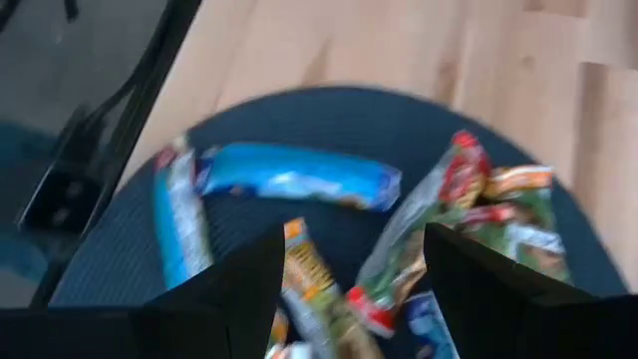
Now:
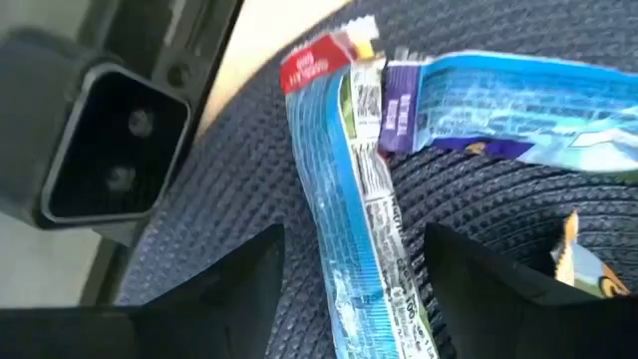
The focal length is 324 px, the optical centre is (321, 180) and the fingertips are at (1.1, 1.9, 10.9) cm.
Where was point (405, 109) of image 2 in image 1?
[205, 174]
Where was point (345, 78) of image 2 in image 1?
[175, 162]
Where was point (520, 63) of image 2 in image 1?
[253, 147]
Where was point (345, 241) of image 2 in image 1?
[170, 237]
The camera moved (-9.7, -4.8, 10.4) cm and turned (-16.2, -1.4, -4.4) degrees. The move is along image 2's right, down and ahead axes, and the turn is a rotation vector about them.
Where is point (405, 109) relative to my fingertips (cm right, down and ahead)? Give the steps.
Same point in image 1: (205, 174)
Lens distortion: small
Without the rotation = (205, 174) rotated by (16.2, 1.4, 4.4) degrees = (213, 71)
Parallax in x = 213 - 405 = -192 px
Pixels from centre = 213 - 321 = -108 px
Depth = (focal length · move right - pixels from centre · move ahead) / parallax = (324 · (-9.7) - (-108) · 10.4) / (-192) = (-3142.8 - (-1123.2)) / (-192) = -2019.6 / (-192) = 10.5 cm
Right of the camera = (x - centre x) · depth / focal length = (405 - 321) · 10.5 / 324 = 2.7 cm
Down from the camera = (y - centre y) · depth / focal length = (109 - 180) · 10.5 / 324 = -2.3 cm
Offset = (right, down, depth) - fingertips = (2.7, -2.3, 10.5) - (1.1, 1.9, 10.9) = (1.6, -4.2, -0.4) cm
Is that point where the fingertips would close? no
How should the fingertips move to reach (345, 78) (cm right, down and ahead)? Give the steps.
Same point in image 1: (175, 162)
Lens distortion: small
Without the rotation = (175, 162) rotated by (16.2, 1.4, 4.4) degrees = (181, 55)
Parallax in x = 181 - 345 = -164 px
Pixels from centre = 181 - 321 = -140 px
Depth = (focal length · move right - pixels from centre · move ahead) / parallax = (324 · (-9.7) - (-140) · 10.4) / (-164) = (-3142.8 - (-1456)) / (-164) = -1686.8 / (-164) = 10.3 cm
Right of the camera = (x - centre x) · depth / focal length = (345 - 321) · 10.3 / 324 = 0.8 cm
Down from the camera = (y - centre y) · depth / focal length = (78 - 180) · 10.3 / 324 = -3.2 cm
Offset = (right, down, depth) - fingertips = (0.8, -3.2, 10.3) - (1.1, 1.9, 10.9) = (-0.3, -5.1, -0.6) cm
Is that point where the fingertips would close? no
